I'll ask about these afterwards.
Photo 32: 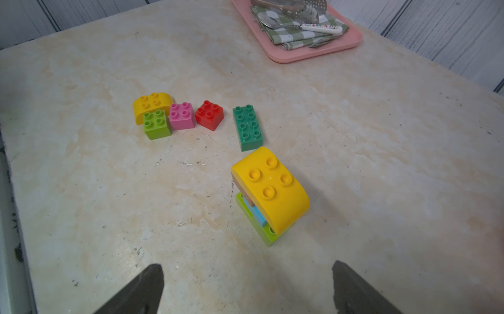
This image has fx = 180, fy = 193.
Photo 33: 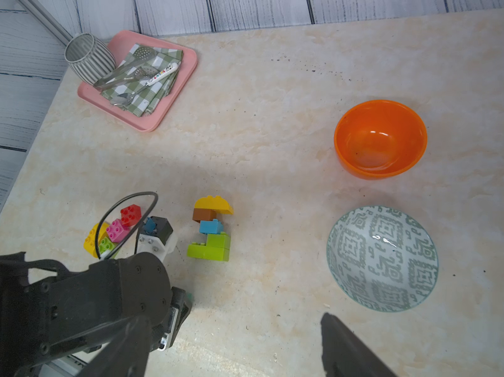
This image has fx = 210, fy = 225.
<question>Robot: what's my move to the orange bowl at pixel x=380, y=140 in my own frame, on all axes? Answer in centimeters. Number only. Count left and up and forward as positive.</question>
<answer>-21.1, 2.2, 25.8</answer>
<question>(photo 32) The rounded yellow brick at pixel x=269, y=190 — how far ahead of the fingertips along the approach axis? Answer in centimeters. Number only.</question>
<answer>4.2</answer>
